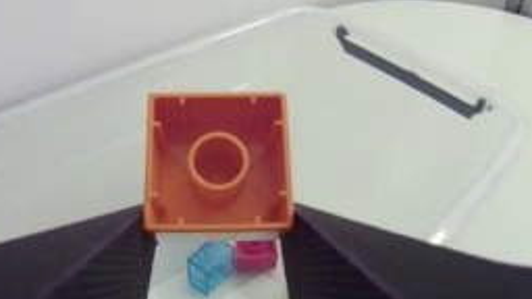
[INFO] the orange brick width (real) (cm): 3.3
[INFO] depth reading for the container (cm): 24.0
